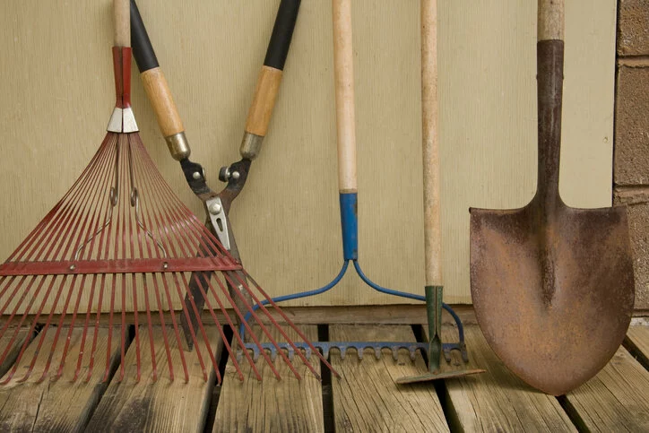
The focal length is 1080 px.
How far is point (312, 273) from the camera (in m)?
1.728
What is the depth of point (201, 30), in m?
1.659
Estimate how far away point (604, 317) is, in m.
1.495
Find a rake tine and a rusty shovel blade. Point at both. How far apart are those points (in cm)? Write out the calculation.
Rake tine: at (203, 331), depth ≈ 149.1 cm
Rusty shovel blade: at (551, 266), depth ≈ 153.0 cm
Difference in the image plane ≈ 49.4 cm
Depth difference = 153.0 − 149.1 = 3.9 cm
Total distance = √(difference in the image plane² + depth difference²) = √(49.4² + 3.9²) = 49.6 cm
